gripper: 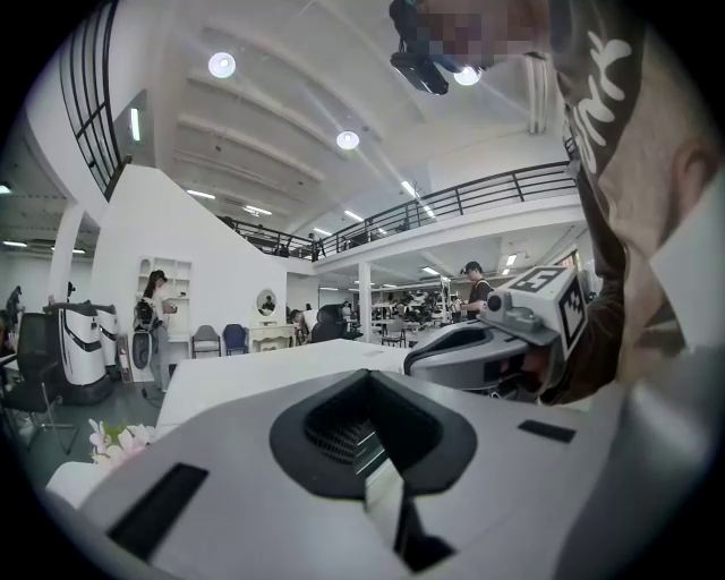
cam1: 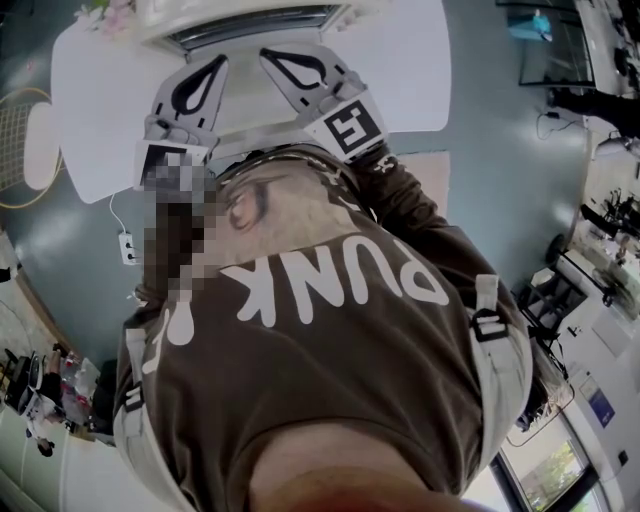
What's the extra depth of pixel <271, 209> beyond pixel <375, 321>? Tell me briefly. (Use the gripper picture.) Just about 4.4 ft.
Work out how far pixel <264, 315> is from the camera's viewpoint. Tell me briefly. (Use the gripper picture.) Somewhere near 11.0 ft.
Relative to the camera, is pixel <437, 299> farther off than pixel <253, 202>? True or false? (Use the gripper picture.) False.
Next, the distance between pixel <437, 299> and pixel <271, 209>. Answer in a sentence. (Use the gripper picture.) That's roughly 21.2 ft.
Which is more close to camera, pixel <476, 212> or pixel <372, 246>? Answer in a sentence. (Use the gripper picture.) It looks like pixel <476, 212> is nearer.
